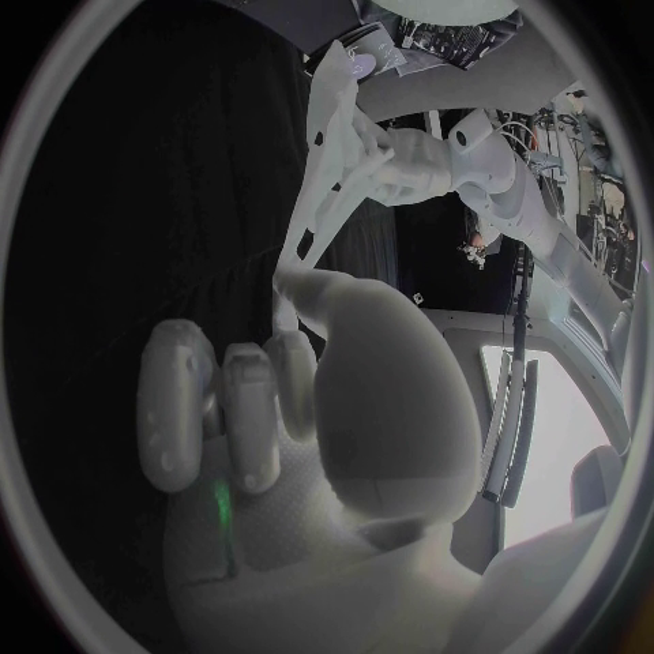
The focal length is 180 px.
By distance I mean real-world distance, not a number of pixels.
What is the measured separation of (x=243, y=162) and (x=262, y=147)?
102mm

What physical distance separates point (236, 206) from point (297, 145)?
0.394 metres

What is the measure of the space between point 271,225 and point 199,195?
0.247m

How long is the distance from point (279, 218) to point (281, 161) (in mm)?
181

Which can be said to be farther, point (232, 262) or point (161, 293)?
point (232, 262)

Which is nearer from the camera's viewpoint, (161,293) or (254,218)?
(161,293)

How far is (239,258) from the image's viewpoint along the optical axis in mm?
459

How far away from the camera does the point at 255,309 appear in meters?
0.522

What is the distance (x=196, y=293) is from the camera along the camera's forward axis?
0.368 meters

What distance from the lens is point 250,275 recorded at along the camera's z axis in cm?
49.7

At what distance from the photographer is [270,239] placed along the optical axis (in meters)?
0.550

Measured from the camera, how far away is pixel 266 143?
0.479 metres

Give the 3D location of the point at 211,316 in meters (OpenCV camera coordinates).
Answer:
(-0.272, -0.019, 0.405)

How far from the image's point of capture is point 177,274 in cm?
32.5

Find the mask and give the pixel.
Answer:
(327, 143)

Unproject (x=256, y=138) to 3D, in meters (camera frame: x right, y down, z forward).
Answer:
(-0.207, -0.479, 0.444)

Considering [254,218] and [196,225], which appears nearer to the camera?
[196,225]

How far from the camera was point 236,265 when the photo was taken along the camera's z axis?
0.455 metres
